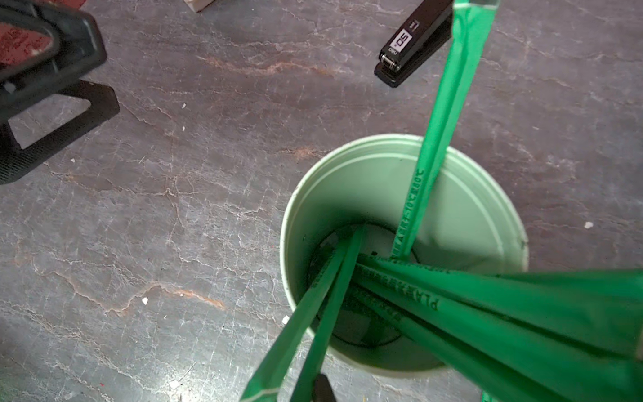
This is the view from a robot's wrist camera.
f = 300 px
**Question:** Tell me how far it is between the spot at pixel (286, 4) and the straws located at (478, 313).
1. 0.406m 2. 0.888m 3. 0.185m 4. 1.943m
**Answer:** 1

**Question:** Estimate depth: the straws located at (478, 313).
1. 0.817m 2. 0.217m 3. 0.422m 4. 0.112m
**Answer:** 4

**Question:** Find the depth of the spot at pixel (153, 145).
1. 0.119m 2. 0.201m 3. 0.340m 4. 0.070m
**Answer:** 3

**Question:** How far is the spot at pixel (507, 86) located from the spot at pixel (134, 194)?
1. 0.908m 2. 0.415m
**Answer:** 2

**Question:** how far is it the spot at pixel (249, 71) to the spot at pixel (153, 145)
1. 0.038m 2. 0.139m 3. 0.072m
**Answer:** 2

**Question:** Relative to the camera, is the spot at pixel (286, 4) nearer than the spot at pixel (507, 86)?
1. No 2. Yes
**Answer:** 1

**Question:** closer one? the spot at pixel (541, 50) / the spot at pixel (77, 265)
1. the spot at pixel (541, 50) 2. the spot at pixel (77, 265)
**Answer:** 2

